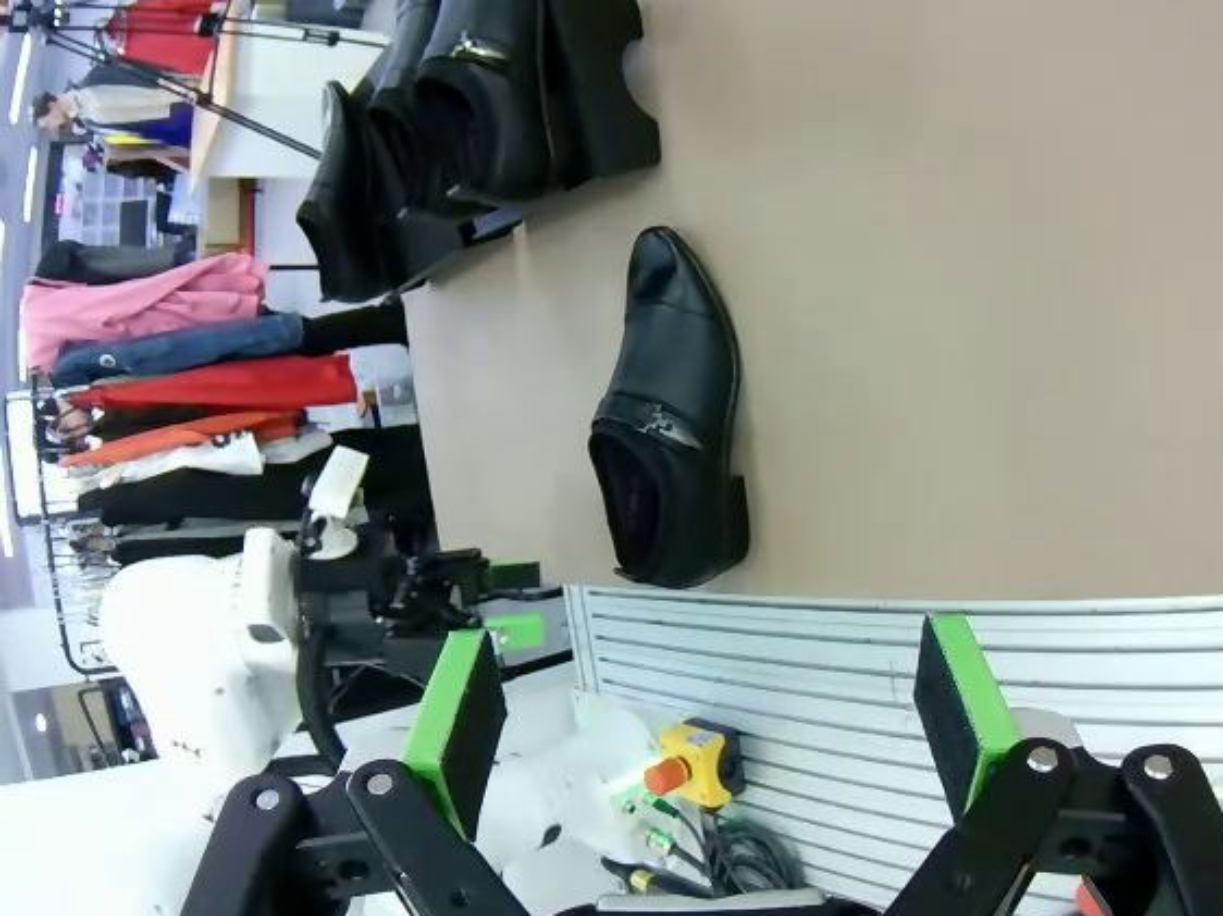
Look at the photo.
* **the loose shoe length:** 27.1 centimetres.
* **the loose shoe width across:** 10.2 centimetres.
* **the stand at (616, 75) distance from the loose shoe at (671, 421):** 29.2 centimetres.
